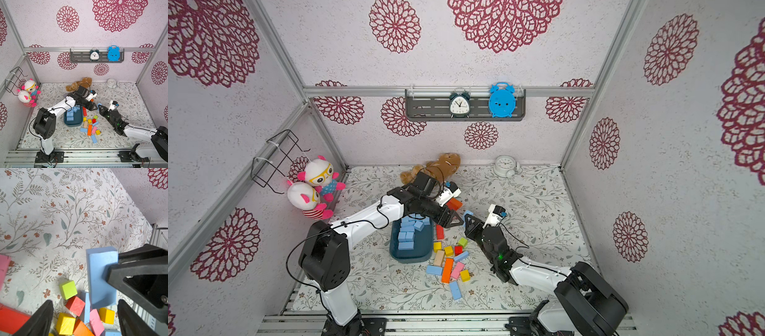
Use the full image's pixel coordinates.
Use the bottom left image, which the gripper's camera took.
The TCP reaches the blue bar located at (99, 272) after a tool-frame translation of 1.2 cm right, 2.9 cm up and 1.1 cm forward.
